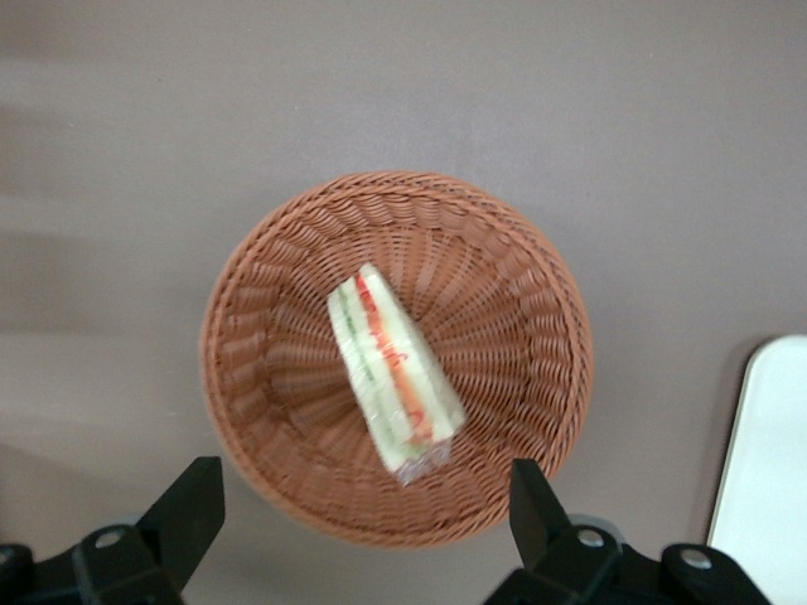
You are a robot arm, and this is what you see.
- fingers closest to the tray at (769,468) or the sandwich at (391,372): the sandwich
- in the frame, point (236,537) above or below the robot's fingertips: below
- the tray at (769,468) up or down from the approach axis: down
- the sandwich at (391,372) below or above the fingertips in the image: above
